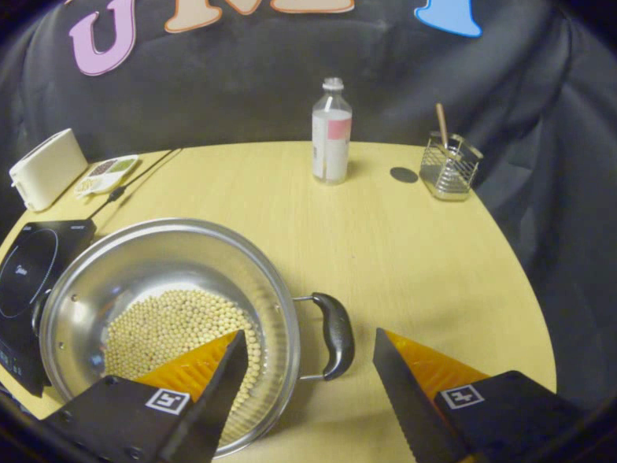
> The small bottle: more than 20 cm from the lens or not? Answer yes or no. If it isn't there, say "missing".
Yes.
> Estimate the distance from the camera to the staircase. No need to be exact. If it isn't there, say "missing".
missing
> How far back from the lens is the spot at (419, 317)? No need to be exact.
From the look of it, the spot at (419, 317) is 24 cm from the camera.
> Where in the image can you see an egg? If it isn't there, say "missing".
missing
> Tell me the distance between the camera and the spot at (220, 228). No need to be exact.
From the lens, the spot at (220, 228) is about 22 cm away.
